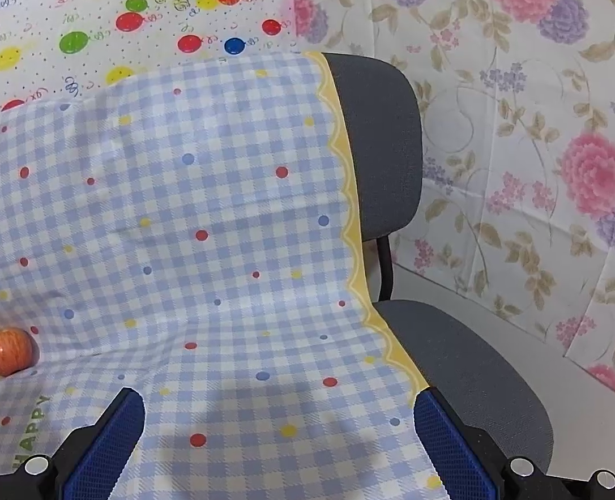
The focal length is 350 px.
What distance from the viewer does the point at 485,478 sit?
60 millimetres

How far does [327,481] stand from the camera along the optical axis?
24.0 centimetres

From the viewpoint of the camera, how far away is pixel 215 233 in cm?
43.7

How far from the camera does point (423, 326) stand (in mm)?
430

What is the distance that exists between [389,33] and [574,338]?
23.23 inches

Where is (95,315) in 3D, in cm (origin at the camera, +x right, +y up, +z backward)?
(-29.1, -8.3, -41.1)

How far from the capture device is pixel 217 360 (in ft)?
1.242

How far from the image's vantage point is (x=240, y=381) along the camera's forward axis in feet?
1.142

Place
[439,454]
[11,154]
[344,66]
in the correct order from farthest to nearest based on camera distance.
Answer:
1. [344,66]
2. [11,154]
3. [439,454]

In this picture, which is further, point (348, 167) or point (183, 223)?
point (348, 167)

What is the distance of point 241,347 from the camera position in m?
0.405

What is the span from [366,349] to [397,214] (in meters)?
0.202

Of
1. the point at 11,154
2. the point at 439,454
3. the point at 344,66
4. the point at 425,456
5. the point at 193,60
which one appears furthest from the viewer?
the point at 193,60

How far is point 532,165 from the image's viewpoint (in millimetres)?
422

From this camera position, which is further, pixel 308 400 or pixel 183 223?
pixel 183 223

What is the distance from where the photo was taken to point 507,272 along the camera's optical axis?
49.9 cm

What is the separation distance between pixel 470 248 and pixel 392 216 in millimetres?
171

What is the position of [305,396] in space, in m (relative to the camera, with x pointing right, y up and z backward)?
(0.000, -0.148, -0.333)

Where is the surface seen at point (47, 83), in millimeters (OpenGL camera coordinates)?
(-430, 309, -427)

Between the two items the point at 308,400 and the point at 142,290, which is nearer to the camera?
the point at 308,400

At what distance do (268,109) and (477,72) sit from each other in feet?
1.061

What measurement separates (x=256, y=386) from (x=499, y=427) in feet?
0.843

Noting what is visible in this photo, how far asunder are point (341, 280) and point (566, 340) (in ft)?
1.245
